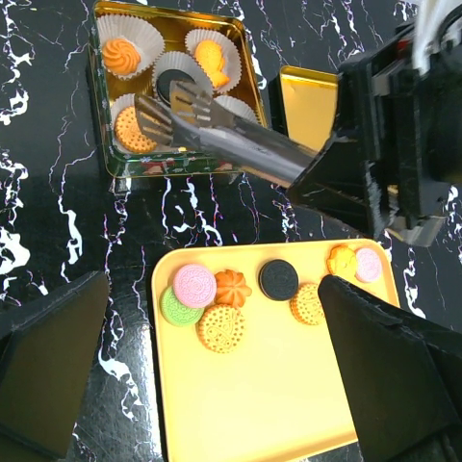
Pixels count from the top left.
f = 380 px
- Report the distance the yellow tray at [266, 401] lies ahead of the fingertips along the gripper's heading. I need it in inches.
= 1.4
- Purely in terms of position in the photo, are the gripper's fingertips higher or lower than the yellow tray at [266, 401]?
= Higher.
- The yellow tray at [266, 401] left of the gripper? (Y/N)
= N.
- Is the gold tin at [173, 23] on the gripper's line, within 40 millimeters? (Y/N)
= N.
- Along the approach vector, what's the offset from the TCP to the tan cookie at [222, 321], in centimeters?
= 9.4
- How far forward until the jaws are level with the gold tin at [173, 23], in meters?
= 0.366
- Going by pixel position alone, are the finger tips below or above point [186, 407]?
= Above.
